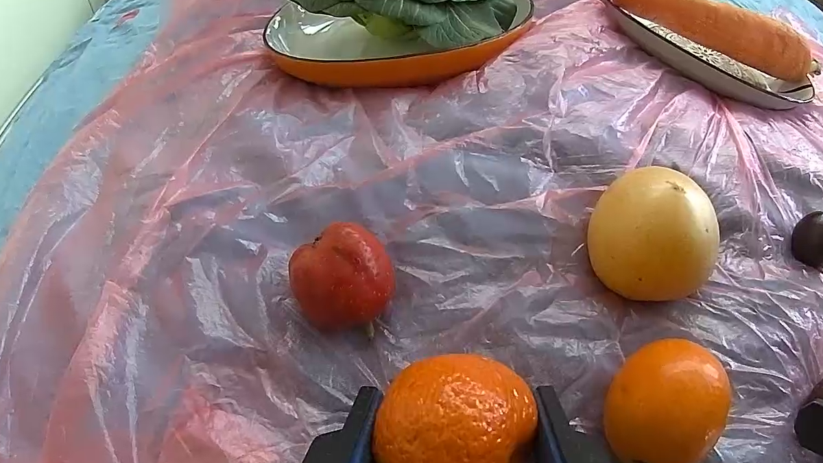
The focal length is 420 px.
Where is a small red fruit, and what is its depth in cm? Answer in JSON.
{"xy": [341, 274], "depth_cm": 12.1}
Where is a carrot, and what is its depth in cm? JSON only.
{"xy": [760, 42], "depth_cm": 20.5}
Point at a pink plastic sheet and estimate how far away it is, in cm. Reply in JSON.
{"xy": [147, 354], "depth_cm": 11.3}
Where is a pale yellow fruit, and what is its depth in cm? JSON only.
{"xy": [654, 234], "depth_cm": 12.6}
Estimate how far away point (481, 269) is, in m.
0.142
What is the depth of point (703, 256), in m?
0.127
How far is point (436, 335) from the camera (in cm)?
13.0
